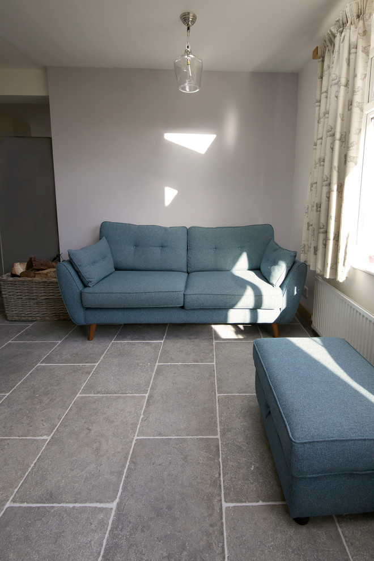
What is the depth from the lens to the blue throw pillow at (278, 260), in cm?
260.5
